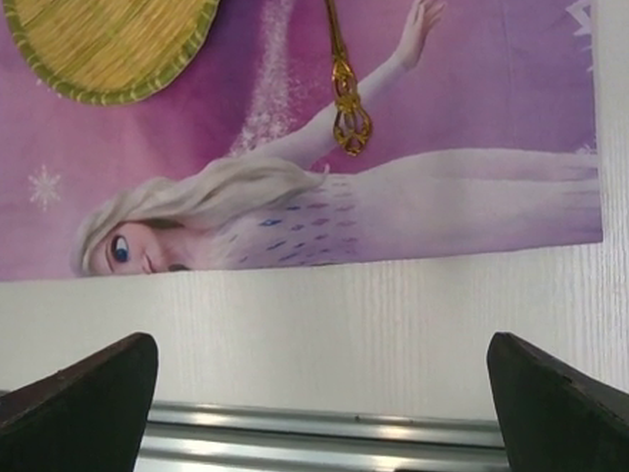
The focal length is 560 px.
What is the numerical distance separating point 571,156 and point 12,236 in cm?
42.4

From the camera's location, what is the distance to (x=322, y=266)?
0.385 m

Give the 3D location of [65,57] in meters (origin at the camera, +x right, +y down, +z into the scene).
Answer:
(-0.182, -0.129, 0.419)

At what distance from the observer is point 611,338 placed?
1.085 feet

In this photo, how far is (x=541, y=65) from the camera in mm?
330

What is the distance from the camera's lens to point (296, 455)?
0.405 m

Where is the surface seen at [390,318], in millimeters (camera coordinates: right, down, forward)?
(52, 55, 373)

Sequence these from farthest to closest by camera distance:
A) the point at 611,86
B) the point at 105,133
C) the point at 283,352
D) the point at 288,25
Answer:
the point at 105,133 > the point at 283,352 > the point at 288,25 > the point at 611,86

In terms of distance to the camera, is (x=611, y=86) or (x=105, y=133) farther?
(x=105, y=133)

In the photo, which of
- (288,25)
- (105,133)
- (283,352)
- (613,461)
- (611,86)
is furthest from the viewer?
(105,133)

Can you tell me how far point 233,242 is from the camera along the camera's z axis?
40.0cm

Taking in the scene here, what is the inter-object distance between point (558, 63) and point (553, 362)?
0.868 ft

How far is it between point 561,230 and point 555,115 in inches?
2.71

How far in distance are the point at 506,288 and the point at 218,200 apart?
20.6 centimetres

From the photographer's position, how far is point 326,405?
394 millimetres

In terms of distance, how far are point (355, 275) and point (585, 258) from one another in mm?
144

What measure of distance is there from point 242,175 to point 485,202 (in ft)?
0.543

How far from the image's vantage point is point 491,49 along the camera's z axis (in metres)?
0.338

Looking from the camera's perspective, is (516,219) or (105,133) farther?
(105,133)

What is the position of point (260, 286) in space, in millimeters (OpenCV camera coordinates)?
(-38, 36, 401)

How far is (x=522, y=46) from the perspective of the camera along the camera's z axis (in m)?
0.332

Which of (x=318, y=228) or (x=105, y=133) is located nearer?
(x=318, y=228)

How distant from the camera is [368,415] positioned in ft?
1.263
